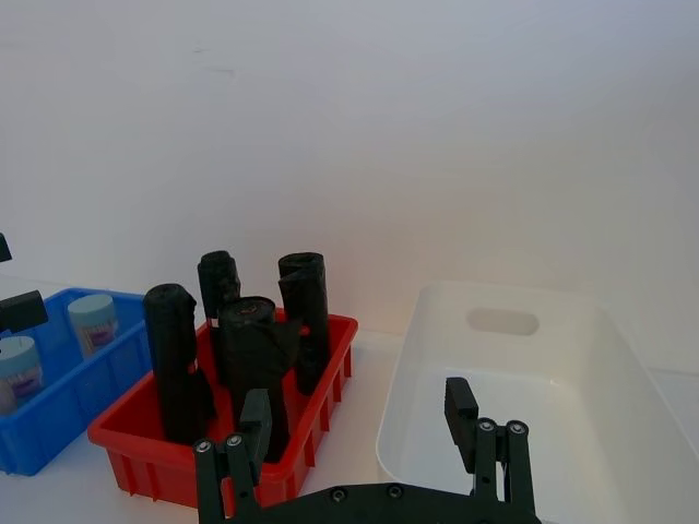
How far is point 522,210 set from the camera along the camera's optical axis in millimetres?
502

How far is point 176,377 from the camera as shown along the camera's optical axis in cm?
38.5

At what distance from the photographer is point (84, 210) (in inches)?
27.15

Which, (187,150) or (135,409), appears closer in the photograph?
(135,409)

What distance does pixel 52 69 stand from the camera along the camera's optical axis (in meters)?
0.600

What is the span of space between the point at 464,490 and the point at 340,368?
0.558 feet

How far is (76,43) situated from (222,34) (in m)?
0.222

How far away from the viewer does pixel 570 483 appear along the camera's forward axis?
0.377 meters

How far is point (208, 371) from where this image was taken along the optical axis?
498 mm

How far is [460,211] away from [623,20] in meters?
0.240

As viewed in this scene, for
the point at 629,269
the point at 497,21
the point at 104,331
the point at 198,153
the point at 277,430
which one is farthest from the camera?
the point at 198,153

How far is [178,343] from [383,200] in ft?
0.980

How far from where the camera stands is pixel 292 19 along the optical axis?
1.605 feet

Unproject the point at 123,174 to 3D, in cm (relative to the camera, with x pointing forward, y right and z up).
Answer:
(64.0, -33.5, 13.2)

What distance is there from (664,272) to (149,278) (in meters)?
0.727

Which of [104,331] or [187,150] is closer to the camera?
[104,331]

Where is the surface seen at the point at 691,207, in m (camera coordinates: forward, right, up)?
(0.450, 0.364, 0.058)

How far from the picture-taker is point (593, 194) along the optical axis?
473mm

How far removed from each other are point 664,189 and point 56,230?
2.874 feet

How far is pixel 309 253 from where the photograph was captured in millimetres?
448

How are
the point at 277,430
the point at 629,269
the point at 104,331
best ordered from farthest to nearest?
1. the point at 104,331
2. the point at 629,269
3. the point at 277,430

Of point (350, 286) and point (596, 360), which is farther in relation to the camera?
point (350, 286)

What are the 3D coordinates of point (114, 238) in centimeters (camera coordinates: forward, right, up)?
(69.8, -38.1, 3.9)
